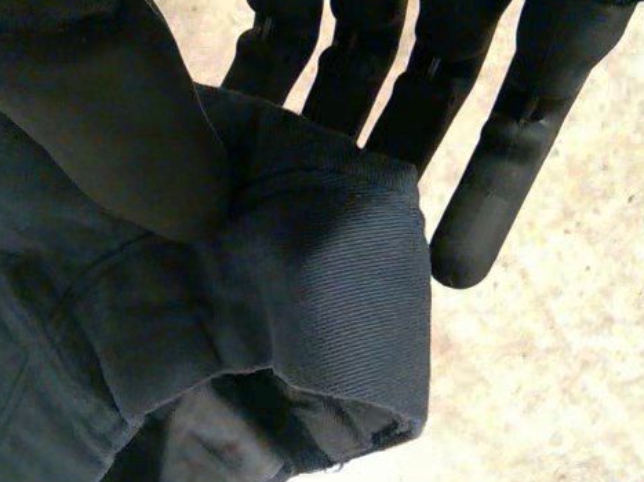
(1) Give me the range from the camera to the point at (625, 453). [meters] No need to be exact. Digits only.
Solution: 0.68
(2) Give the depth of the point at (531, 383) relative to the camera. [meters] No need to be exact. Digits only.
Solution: 0.71
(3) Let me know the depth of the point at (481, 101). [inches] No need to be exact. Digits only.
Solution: 27
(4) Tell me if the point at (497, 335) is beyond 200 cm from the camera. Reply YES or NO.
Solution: NO
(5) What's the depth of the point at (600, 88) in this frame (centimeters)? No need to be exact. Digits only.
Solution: 65
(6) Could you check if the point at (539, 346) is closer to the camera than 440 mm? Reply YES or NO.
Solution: NO
